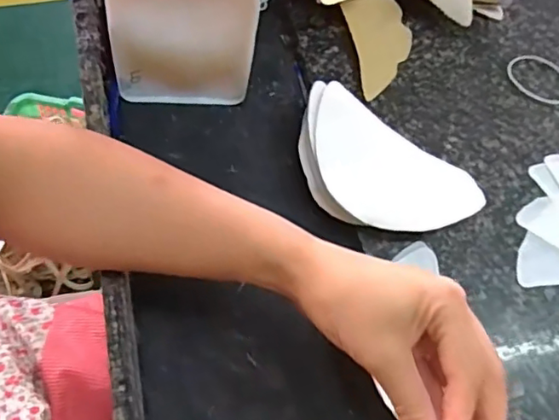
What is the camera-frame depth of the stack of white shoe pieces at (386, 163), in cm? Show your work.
Edge pixels: (310, 90), (479, 210)
Real span parallel to the image plane ≈ 16.9 cm
Span in pixels = sqrt((479 - 310)^2 + (210 - 90)^2) = 207 px
Focal length ≈ 570 px
Depth = focal length * real span / span in pixels = 570 * 16.9 / 207 = 46.5 cm
